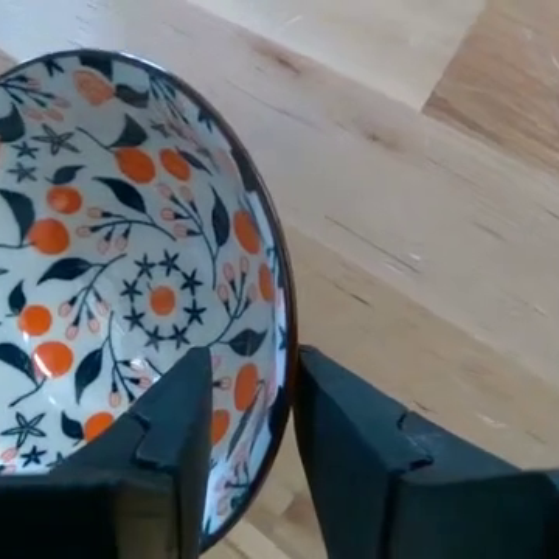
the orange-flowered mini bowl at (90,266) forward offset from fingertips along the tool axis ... 5.0 cm
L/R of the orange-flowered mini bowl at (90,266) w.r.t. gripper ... left
